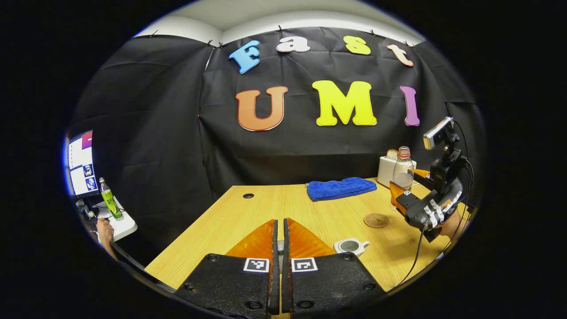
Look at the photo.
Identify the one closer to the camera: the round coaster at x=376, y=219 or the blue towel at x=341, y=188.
the round coaster

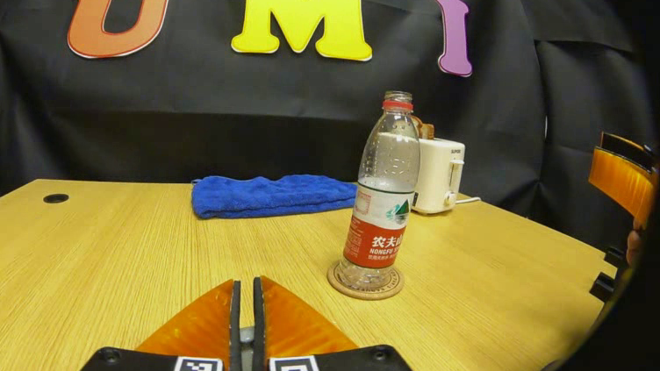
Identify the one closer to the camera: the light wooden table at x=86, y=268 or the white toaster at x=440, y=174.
the light wooden table

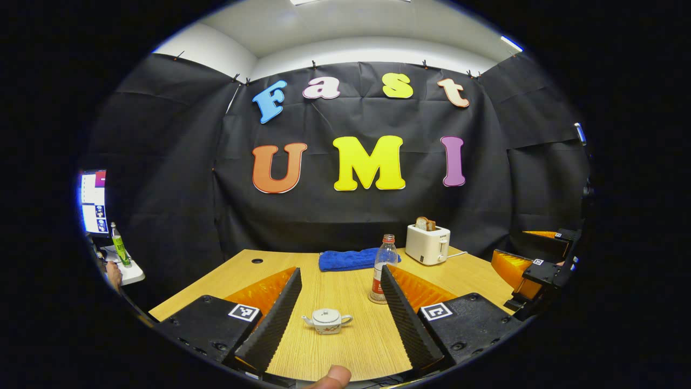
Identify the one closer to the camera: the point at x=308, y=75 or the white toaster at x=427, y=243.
the white toaster at x=427, y=243

